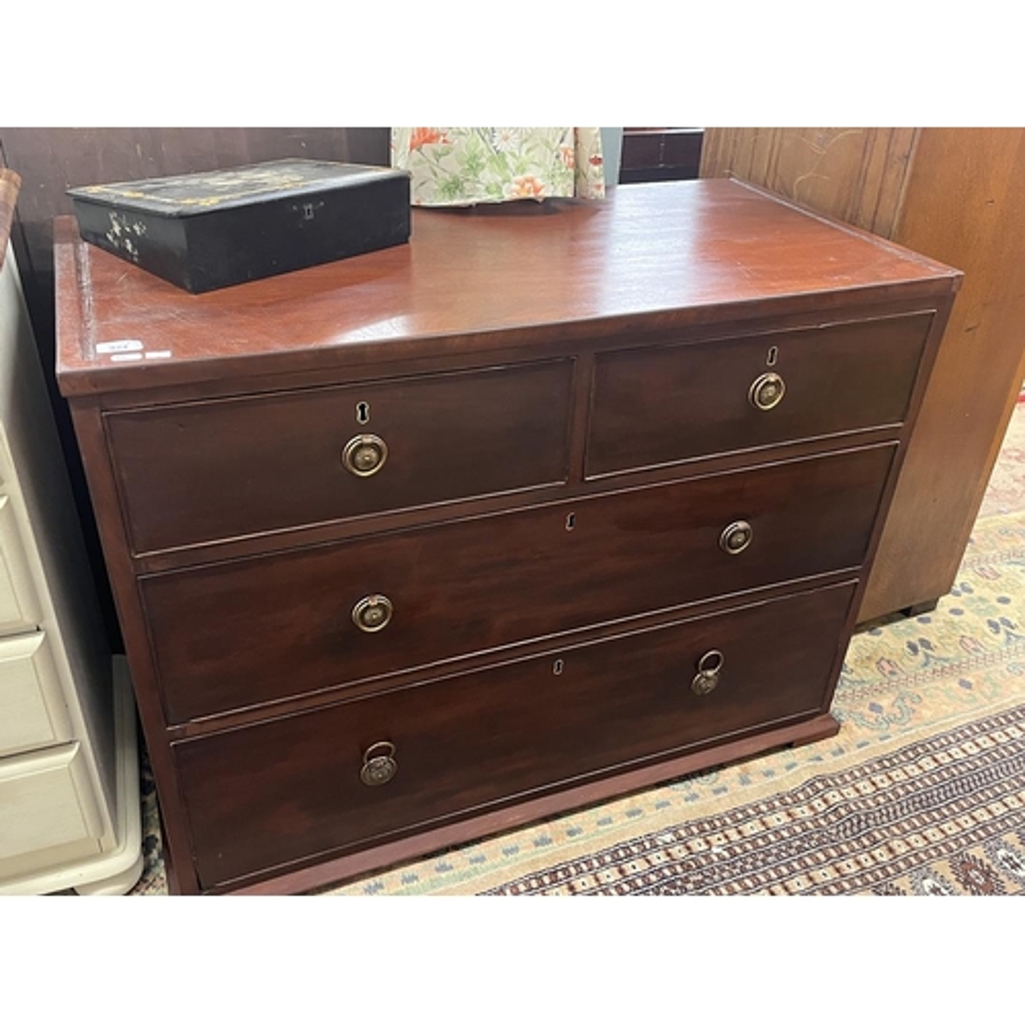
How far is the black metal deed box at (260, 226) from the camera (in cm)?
104.9
